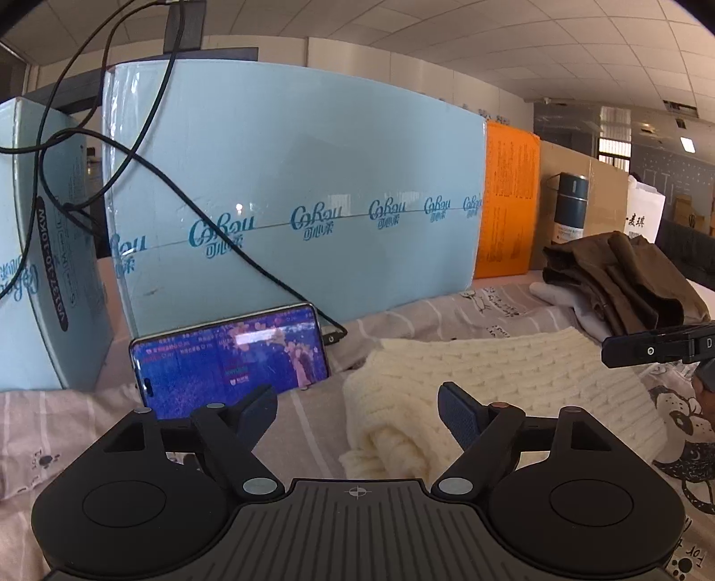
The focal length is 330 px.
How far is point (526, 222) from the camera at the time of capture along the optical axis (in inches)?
22.80

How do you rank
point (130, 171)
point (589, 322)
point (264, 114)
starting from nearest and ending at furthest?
point (130, 171)
point (264, 114)
point (589, 322)

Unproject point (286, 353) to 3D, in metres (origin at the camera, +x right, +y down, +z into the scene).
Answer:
(-0.062, 0.038, 0.272)

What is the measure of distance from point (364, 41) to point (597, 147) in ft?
14.028

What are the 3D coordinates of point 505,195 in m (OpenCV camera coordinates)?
(0.262, -0.204, 0.540)

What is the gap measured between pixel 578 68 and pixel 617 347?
4.664 meters

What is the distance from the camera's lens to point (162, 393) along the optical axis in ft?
0.692

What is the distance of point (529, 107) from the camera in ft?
15.530

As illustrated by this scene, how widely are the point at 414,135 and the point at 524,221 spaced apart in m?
0.361

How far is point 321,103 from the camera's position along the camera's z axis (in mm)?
248

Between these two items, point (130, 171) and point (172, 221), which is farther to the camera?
point (172, 221)

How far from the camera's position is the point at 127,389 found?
0.718 feet

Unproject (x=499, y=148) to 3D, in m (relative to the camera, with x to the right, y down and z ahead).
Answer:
(0.243, -0.278, 0.500)

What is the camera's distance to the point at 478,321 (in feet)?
1.316

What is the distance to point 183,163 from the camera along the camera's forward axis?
0.196 metres

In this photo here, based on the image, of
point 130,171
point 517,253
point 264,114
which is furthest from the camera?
point 517,253

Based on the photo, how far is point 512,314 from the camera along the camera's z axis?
0.442 metres

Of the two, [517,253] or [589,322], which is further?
[517,253]

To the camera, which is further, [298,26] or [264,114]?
[298,26]

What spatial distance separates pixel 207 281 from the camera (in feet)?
0.781

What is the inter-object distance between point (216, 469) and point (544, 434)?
8.7cm

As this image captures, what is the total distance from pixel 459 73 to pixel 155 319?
17.853 feet

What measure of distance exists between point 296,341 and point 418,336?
0.449 feet
